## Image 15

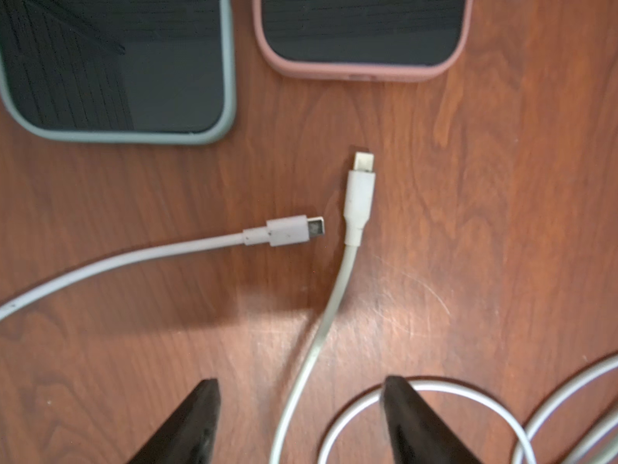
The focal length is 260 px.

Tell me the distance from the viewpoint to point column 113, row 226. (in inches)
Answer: 4.1
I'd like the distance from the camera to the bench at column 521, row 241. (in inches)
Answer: 4.8
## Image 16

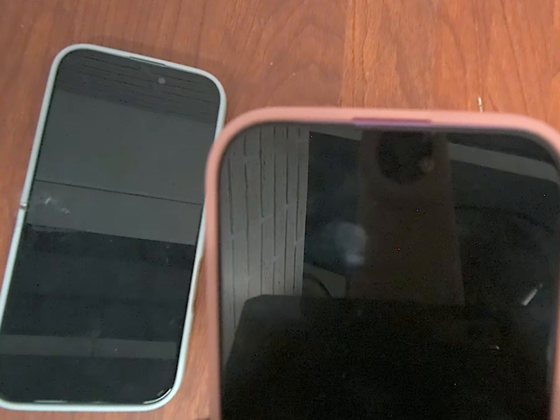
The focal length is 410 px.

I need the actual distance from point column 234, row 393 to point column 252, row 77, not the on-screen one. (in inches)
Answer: 6.8
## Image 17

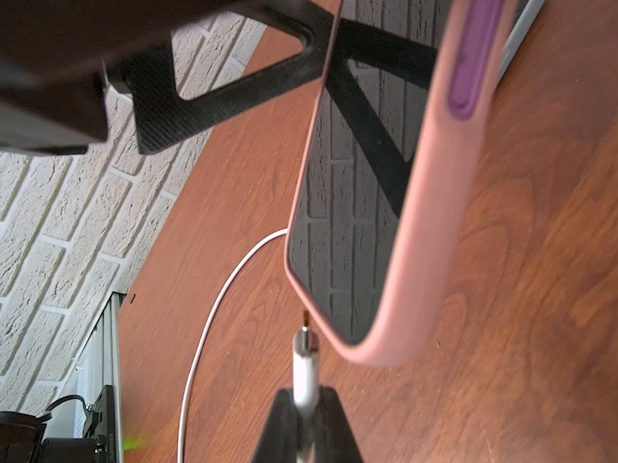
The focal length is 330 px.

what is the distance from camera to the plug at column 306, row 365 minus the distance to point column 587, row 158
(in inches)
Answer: -2.6
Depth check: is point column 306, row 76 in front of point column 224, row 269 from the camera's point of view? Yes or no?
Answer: yes
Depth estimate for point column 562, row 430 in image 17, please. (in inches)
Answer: 4.8
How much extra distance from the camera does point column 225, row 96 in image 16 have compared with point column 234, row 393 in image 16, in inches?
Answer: 5.4
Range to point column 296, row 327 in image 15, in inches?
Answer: 4.8
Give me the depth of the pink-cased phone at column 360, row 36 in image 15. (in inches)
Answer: 3.7
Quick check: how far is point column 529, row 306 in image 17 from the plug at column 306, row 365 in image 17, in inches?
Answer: 4.5
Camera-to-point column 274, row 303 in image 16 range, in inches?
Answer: 3.4
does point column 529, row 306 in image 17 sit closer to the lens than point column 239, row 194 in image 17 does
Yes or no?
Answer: yes
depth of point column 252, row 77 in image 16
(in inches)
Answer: 9.1
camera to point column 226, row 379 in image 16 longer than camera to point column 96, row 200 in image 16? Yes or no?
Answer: no
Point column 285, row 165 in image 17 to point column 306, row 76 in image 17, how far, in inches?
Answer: 8.9
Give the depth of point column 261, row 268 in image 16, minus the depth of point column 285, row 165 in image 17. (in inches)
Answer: -10.2
